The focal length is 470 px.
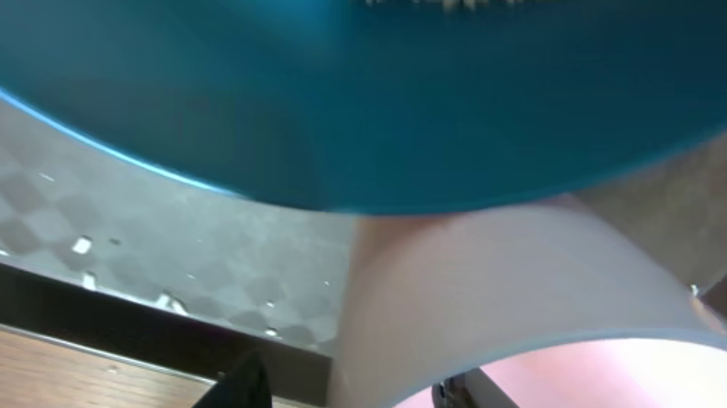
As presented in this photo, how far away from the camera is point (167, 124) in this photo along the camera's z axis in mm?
87

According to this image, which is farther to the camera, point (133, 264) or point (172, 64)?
point (133, 264)

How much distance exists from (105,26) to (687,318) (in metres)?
0.11

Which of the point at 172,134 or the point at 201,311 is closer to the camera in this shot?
the point at 172,134

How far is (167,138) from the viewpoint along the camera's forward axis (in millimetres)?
85

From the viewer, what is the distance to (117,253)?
0.491 feet

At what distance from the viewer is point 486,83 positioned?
10.4 cm

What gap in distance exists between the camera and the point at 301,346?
17.6 centimetres

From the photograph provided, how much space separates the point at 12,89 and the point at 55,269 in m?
0.10

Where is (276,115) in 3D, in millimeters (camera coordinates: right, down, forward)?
(-18, -18, 98)

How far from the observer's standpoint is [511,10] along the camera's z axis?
0.363 ft

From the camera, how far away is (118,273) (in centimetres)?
15.4

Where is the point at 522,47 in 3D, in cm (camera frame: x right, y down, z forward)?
(3.5, -3.5, 10.6)

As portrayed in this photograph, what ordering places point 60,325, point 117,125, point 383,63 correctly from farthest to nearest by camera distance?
point 60,325, point 383,63, point 117,125

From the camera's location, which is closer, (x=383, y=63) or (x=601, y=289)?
(x=601, y=289)

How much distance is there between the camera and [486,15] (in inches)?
4.38

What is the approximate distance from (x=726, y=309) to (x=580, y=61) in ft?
0.43

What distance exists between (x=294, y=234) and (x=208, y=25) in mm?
69

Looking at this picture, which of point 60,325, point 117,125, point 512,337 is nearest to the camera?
point 512,337

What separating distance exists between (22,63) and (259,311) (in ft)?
0.36

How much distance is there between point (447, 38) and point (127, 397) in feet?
0.61

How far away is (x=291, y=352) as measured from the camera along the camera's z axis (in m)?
0.18

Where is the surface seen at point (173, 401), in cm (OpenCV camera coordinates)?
(-8.1, 8.4, 19.4)
